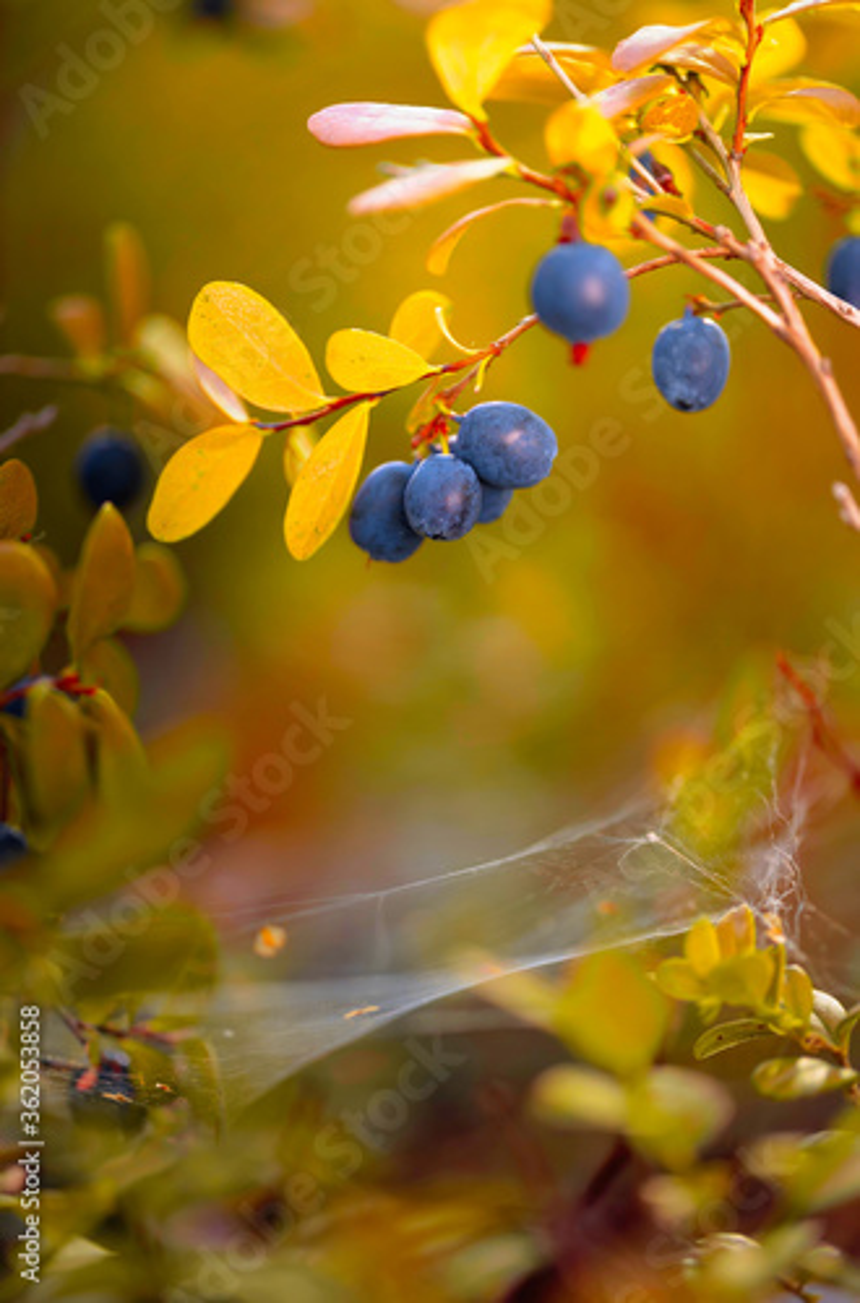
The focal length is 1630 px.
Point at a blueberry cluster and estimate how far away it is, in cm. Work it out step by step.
Pixel: (452, 483)
Endpoints: (353, 540), (548, 426)
Size in pixels = √((548 − 353)² + (540 − 426)²) = 226 px
True size ≈ 2.2 cm
Distance from the camera = focal length × true size / size in pixels = 1630 × 2.2 / 226 = 15.9 cm
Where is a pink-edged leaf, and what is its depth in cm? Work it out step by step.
Pixel: (384, 123)
Endpoints: (308, 126), (470, 123)
Size in pixels = √((470 − 308)² + (126 − 123)²) = 162 px
True size ≈ 1.4 cm
Distance from the camera = focal length × true size / size in pixels = 1630 × 1.4 / 162 = 14.1 cm
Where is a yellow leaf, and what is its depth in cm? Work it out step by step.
Pixel: (102, 582)
Endpoints: (76, 660), (115, 509)
Size in pixels = √((115 − 76)² + (660 − 509)²) = 156 px
True size ≈ 1.7 cm
Distance from the camera = focal length × true size / size in pixels = 1630 × 1.7 / 156 = 17.8 cm
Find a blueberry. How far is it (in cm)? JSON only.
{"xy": [579, 293], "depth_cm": 13.9}
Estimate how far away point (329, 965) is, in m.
0.238
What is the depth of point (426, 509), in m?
0.157
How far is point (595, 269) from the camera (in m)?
0.139
